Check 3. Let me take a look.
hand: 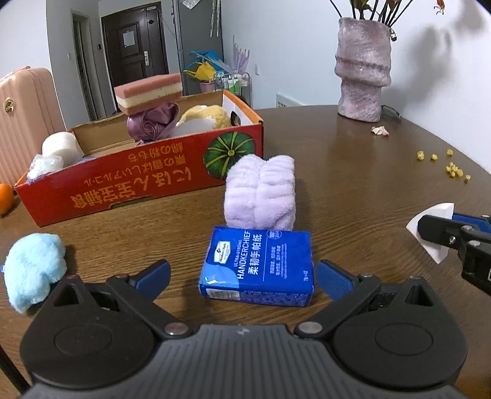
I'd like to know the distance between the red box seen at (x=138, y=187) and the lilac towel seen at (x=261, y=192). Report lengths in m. Approximately 0.146 m
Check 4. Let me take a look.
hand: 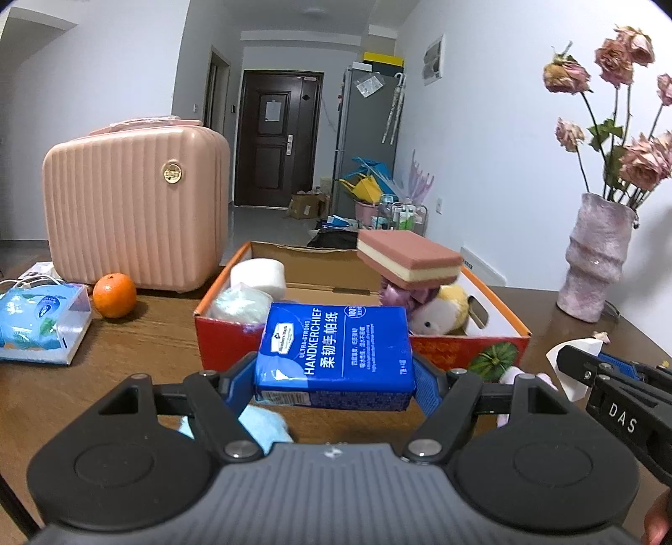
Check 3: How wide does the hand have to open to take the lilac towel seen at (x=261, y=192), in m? Approximately 0.054 m
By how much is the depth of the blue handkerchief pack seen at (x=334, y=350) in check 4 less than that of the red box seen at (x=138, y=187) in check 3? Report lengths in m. 0.097 m
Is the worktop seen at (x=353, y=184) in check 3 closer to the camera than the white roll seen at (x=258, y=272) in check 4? Yes
